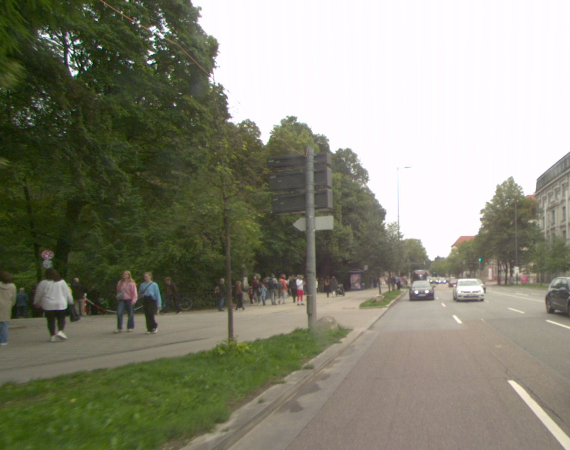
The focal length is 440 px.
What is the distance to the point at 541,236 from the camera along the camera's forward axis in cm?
6752

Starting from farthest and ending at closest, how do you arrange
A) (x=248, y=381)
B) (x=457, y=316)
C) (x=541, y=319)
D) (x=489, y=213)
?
1. (x=489, y=213)
2. (x=457, y=316)
3. (x=541, y=319)
4. (x=248, y=381)

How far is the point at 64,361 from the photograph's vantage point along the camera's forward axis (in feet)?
33.0

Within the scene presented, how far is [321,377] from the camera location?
24.6 feet

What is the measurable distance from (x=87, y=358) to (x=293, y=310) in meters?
13.5

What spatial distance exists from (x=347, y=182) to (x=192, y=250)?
34.1 metres

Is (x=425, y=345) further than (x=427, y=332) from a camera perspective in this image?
No

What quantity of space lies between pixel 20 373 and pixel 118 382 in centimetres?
266

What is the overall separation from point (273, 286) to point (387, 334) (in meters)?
15.0

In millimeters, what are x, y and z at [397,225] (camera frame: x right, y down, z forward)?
(10390, -103, 39783)

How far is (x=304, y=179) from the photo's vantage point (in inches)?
469

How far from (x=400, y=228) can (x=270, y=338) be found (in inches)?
1150

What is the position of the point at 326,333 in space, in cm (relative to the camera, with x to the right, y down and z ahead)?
(111, 281, 1143)

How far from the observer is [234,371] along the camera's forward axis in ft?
23.9

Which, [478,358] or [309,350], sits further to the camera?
[309,350]

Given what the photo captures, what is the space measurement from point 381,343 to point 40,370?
21.9 ft

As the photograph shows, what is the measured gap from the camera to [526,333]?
34.9 feet

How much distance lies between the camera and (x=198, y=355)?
9.98m

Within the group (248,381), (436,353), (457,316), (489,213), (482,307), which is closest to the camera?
(248,381)

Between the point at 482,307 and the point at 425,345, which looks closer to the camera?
the point at 425,345

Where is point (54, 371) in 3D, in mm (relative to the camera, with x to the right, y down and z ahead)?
(-3762, 2601, 8958)

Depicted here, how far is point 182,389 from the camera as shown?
21.0 ft

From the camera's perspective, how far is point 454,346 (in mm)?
9474
